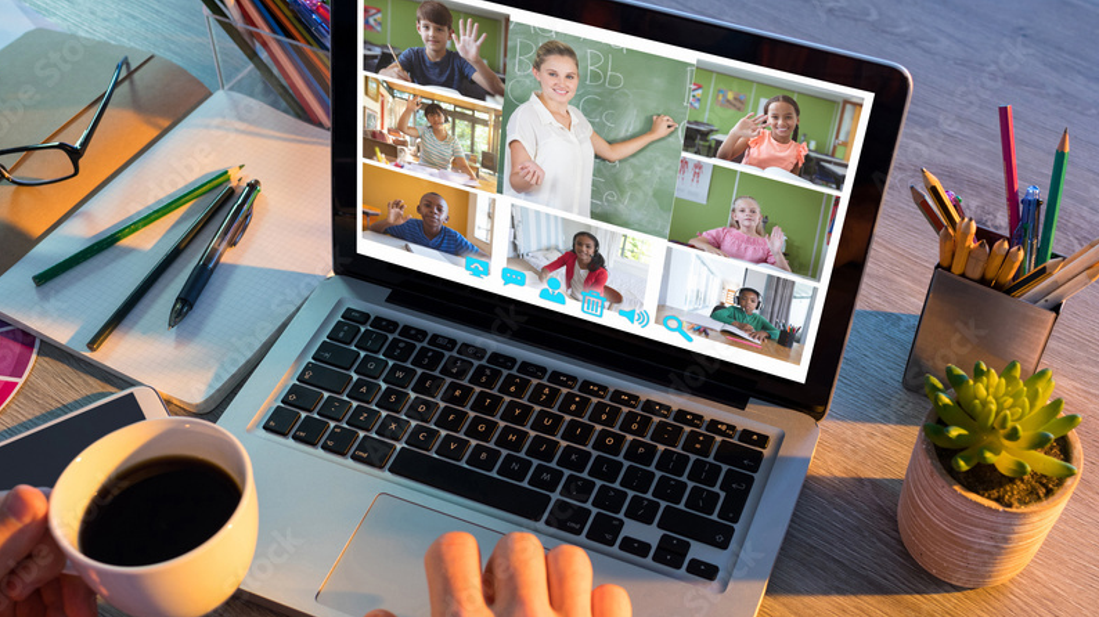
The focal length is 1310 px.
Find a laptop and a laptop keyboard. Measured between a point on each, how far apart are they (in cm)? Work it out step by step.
Laptop: at (568, 307), depth ≈ 74.1 cm
Laptop keyboard: at (526, 441), depth ≈ 71.2 cm
Offset across the image ≈ 7.8 cm
Depth offset = 74.1 − 71.2 = 2.9 cm
Straight-line distance = √(offset across the image² + depth offset²) = √(7.8² + 2.9²) = 8.3 cm
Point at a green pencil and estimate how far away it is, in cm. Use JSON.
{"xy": [134, 226], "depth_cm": 82.7}
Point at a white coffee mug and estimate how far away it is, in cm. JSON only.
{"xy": [184, 570], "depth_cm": 56.4}
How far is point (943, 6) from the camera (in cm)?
103.6
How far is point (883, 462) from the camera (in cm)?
74.4
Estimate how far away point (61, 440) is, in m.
0.713
